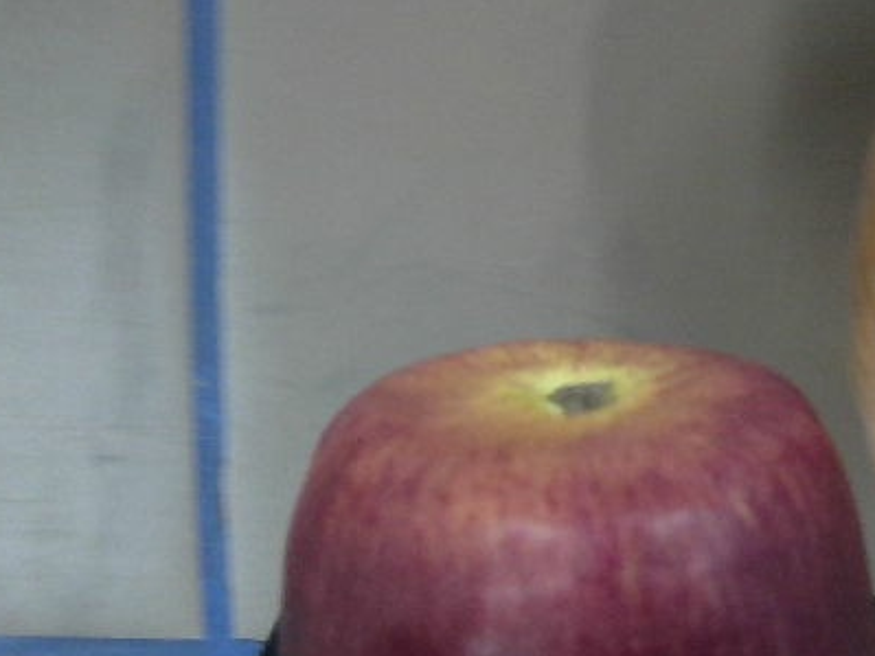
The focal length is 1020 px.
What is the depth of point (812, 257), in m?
0.305
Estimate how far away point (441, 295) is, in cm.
30.7
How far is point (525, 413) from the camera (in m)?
0.134
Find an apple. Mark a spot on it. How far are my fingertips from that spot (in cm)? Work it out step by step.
Where the fingertips would meet: at (578, 644), depth ~ 16.0 cm
Apple: at (577, 569), depth ~ 11.1 cm
Forward = object depth - fingertip depth = 11.1 - 16.0 = -4.9 cm
Right of the fingertips ~ -0.4 cm
Down from the fingertips ~ -2.6 cm
Total distance = sqrt(forward**2 + right**2 + down**2) = sqrt((-4.9)**2 + (-0.4)**2 + (-2.6)**2) = 5.6 cm
